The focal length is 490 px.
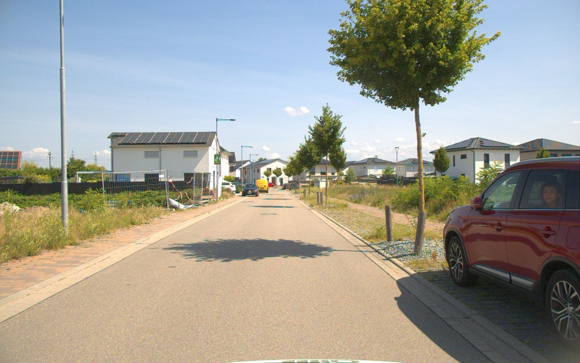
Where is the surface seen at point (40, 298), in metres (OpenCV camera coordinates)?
(-3.27, 1.47, 6.29)

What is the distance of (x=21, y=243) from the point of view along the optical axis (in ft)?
29.5

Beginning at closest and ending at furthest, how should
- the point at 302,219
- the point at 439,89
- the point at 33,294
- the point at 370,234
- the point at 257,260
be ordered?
1. the point at 33,294
2. the point at 257,260
3. the point at 439,89
4. the point at 370,234
5. the point at 302,219

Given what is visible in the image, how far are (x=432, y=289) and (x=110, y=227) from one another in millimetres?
10018

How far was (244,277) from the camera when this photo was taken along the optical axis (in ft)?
25.1

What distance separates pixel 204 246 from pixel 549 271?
784 centimetres

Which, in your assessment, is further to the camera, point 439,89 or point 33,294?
point 439,89

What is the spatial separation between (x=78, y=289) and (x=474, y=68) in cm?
811

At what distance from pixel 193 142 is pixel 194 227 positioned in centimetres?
4259

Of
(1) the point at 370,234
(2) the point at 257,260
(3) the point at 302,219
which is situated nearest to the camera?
(2) the point at 257,260

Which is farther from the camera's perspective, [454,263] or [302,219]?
[302,219]

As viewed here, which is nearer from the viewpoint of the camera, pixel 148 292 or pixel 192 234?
pixel 148 292

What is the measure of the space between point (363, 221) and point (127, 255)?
9607 mm

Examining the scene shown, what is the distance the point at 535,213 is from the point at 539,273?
58 cm

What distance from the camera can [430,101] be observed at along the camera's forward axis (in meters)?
10.2

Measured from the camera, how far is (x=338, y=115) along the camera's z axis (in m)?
31.4

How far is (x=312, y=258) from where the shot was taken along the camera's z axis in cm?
964

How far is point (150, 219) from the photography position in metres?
18.4

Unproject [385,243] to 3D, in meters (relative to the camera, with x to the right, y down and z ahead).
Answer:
(2.08, 1.42, 11.20)

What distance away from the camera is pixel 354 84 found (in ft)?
38.2

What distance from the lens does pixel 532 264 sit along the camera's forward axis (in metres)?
5.07

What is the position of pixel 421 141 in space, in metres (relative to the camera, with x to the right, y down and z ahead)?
(2.74, -0.76, 10.53)

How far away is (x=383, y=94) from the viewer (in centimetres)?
1066
